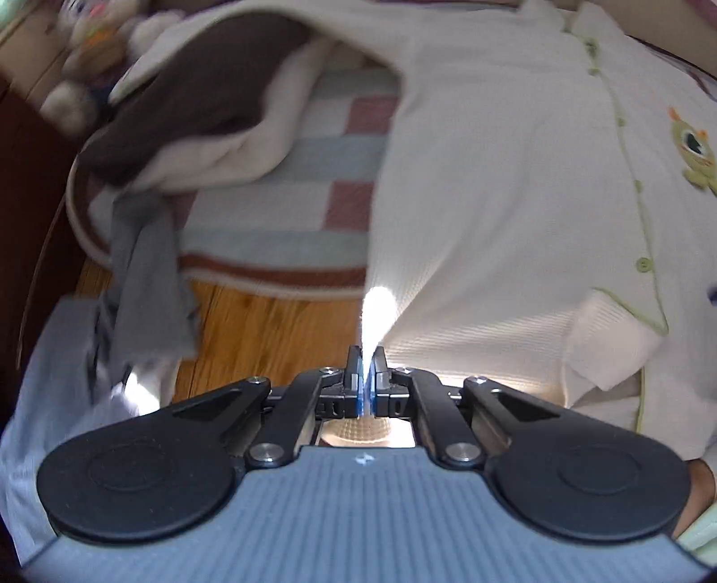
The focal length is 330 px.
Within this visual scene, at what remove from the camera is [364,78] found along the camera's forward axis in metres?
0.436

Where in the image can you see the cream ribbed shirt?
(493,189)

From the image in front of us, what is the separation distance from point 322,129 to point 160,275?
0.275m

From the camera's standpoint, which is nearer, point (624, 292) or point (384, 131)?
point (624, 292)

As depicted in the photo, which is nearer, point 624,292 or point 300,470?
point 300,470

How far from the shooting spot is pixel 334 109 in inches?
16.53

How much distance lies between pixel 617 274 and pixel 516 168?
0.164m

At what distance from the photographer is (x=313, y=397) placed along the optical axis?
89 mm

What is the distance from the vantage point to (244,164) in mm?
355

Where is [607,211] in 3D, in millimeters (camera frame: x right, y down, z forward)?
(280, -90, 303)

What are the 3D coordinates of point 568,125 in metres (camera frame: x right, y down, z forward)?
(0.273, -0.219, 0.346)

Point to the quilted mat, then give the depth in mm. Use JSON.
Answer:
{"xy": [278, 215], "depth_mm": 383}

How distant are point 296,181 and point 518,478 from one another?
39.5 cm

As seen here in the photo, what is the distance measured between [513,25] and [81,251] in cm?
83.1

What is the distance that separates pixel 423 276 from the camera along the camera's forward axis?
0.310m

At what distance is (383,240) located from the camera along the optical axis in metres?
0.333

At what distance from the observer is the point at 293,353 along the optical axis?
329mm

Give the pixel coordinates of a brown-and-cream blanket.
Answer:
[193,103]

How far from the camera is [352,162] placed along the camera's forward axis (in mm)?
393
